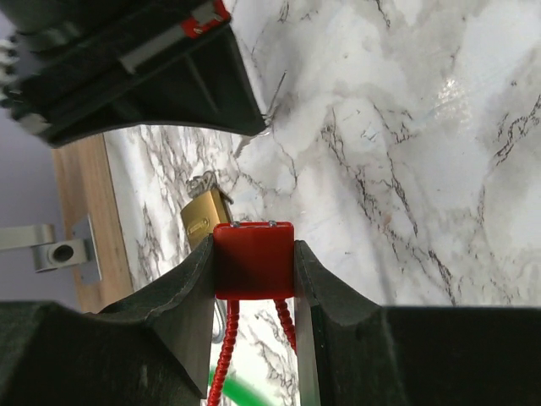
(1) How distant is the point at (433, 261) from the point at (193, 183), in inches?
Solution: 8.5 inches
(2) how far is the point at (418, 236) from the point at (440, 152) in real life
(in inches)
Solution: 1.8 inches
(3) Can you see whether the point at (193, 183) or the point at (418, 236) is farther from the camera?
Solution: The point at (193, 183)
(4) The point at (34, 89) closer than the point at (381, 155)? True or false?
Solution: True
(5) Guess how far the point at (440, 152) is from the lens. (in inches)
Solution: 6.5 inches
